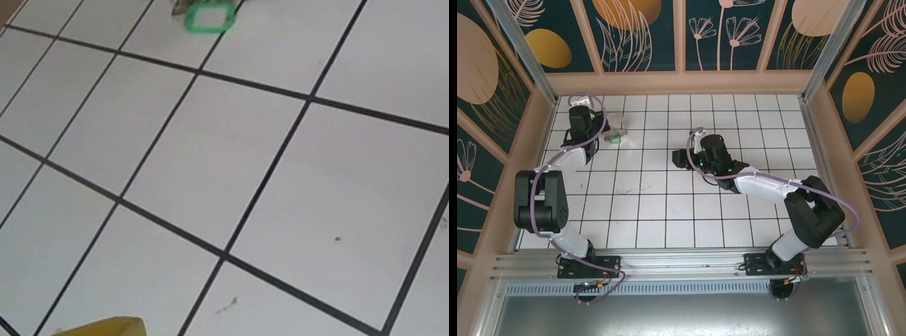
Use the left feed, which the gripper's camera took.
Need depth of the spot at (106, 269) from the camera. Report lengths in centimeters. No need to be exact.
35
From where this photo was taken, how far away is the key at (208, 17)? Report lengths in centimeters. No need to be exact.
41
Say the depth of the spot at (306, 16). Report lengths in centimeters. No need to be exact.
35
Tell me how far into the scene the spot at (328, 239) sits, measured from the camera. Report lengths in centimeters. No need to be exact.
27
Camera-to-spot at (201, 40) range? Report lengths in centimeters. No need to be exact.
40
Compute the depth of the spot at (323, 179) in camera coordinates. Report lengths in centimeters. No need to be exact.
29
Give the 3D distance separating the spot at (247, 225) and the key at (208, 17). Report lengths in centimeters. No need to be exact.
18
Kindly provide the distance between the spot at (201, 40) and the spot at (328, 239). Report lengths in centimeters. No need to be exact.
19
